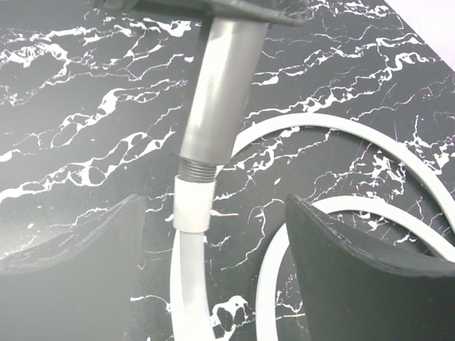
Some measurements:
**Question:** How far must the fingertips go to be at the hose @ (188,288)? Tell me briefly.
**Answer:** The gap from the gripper tips to the hose @ (188,288) is around 5.1 centimetres.

